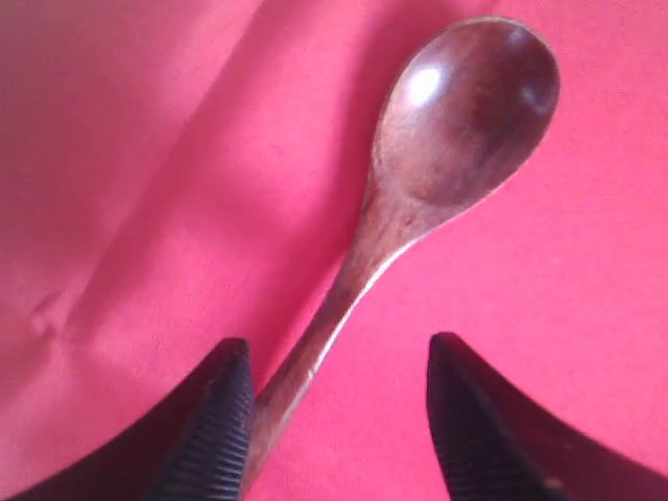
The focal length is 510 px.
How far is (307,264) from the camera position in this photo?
151mm

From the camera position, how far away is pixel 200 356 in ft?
0.499

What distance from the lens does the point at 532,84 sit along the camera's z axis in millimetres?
135

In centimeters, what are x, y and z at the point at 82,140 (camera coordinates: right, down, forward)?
(-7.0, -2.5, 14.6)

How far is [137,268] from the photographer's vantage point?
15.0 centimetres

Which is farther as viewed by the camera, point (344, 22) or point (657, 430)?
point (657, 430)

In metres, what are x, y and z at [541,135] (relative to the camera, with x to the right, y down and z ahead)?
(0.056, -0.025, 0.137)

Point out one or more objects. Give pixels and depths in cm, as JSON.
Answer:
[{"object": "brown wooden spoon", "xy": [459, 116], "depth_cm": 13.8}]

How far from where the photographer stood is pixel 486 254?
0.154m

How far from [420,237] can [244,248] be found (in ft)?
0.166

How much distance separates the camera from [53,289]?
5.86 inches

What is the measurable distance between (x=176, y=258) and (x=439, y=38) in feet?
0.309

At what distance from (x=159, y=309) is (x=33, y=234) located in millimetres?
42

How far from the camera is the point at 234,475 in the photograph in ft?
0.336

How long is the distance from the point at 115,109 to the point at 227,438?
0.316ft

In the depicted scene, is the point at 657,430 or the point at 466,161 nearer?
the point at 466,161

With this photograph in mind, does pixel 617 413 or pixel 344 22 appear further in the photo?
pixel 617 413

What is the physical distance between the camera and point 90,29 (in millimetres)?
141
